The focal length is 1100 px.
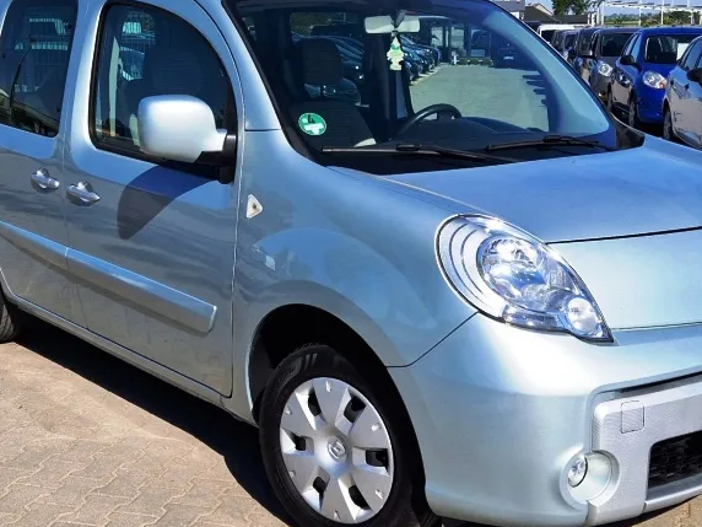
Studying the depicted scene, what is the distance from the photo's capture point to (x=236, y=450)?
4.57 metres

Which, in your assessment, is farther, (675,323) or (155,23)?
(155,23)

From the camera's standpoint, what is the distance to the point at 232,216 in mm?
3763

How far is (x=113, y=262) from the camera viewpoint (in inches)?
172

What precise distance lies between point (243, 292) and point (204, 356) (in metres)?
0.42

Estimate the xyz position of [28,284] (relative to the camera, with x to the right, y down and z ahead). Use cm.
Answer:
(-151, 10, 516)

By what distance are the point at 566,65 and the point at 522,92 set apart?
0.48 m

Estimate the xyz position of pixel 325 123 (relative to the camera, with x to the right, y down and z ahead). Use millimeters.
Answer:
(-87, -482, 3784)

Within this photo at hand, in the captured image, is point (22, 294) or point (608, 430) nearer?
point (608, 430)

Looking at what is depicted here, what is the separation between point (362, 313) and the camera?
3276 millimetres

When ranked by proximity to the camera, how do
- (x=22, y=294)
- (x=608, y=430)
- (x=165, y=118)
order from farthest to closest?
(x=22, y=294)
(x=165, y=118)
(x=608, y=430)

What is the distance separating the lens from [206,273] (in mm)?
3891

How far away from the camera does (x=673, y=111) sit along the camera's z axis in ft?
44.4

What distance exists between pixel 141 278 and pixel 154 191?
0.36 meters

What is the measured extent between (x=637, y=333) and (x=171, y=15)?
7.02 feet

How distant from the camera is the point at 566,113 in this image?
433 cm

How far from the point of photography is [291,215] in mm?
3547

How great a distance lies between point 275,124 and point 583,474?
1.50 metres

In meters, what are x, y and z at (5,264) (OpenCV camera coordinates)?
(-1.67, 0.01, 5.33)

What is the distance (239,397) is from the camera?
392cm

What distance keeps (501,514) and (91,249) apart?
7.01ft

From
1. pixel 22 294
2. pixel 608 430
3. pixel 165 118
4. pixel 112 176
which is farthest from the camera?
pixel 22 294

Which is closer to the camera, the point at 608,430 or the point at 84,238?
the point at 608,430
